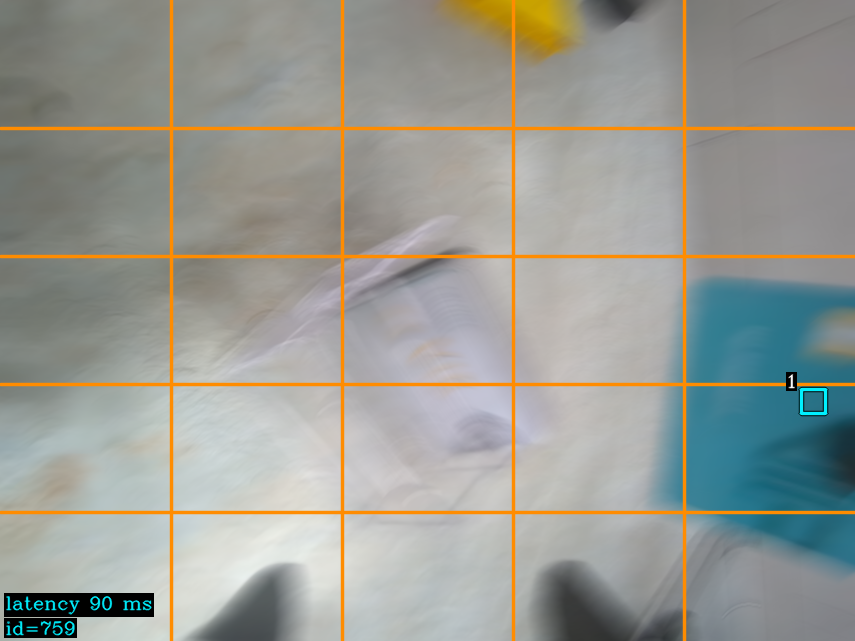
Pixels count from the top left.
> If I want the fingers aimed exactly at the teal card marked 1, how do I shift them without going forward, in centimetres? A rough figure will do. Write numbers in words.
Right twelve centimetres and up one centimetre.
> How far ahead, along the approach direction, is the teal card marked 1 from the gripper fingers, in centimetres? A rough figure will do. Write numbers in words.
Four centimetres.
